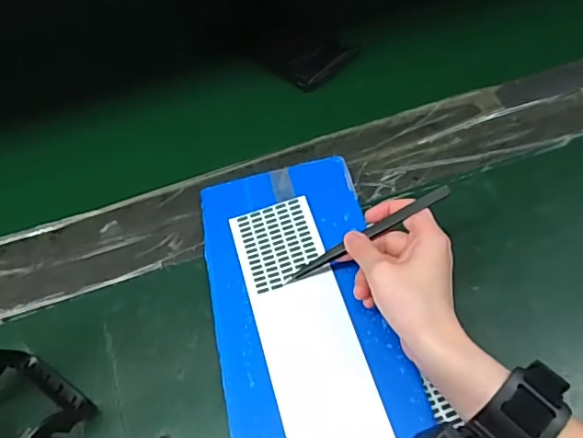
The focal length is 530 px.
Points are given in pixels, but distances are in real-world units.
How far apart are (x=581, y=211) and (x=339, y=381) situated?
24.6cm

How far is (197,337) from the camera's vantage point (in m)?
0.384

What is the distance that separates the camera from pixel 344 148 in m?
0.483

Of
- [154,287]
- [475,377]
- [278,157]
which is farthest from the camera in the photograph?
[278,157]

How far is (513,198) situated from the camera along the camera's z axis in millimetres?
438

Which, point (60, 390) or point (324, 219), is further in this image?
point (324, 219)

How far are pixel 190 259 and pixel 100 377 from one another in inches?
4.33

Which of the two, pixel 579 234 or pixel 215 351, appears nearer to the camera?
pixel 215 351

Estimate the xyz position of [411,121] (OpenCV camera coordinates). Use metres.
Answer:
(0.112, -0.092, 0.492)

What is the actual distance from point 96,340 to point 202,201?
0.139 metres

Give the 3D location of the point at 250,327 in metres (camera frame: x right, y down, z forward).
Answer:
(-0.030, 0.079, 0.383)

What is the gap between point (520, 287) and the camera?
1.281 ft

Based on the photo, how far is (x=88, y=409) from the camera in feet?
1.191

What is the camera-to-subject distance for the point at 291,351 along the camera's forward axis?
0.370 meters

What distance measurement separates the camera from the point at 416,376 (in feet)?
1.155

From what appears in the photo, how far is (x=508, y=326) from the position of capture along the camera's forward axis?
1.239ft

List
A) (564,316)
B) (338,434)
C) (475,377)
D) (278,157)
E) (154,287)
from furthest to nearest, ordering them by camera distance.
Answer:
(278,157)
(154,287)
(564,316)
(338,434)
(475,377)

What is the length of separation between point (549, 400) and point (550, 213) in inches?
7.45

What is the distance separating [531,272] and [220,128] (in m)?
0.442

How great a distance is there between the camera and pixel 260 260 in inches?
16.18

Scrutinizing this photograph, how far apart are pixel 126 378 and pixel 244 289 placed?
0.104 m

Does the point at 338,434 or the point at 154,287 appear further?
the point at 154,287

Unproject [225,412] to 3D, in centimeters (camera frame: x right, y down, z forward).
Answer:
(-4.4, 13.0, 35.2)
